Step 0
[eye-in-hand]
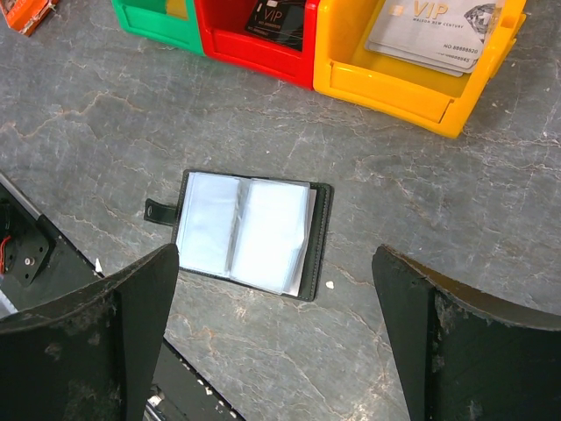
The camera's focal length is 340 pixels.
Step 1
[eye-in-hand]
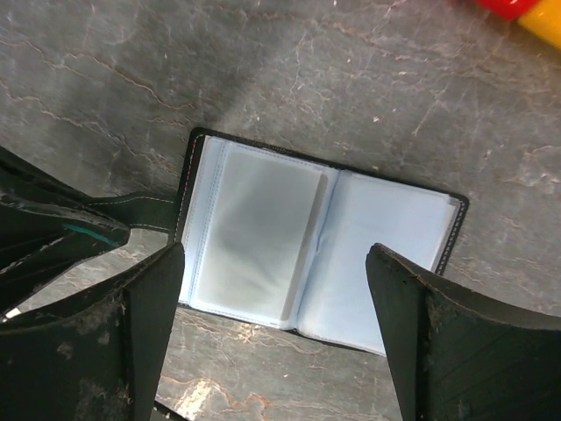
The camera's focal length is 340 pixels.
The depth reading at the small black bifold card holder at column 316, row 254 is 0.188 m.
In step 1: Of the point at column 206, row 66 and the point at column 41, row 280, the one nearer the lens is the point at column 41, row 280.
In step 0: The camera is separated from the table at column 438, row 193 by 0.273 m.
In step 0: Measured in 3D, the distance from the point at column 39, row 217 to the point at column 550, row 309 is 0.542 m.
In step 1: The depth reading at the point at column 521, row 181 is 0.192 m.
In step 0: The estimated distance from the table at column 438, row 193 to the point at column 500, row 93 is 0.089 m.
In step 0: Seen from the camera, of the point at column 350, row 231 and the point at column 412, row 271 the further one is the point at column 350, row 231.
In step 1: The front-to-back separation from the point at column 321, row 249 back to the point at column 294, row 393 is 0.029 m.
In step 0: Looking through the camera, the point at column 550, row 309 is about 0.240 m away.
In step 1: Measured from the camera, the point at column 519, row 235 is 0.197 m away.
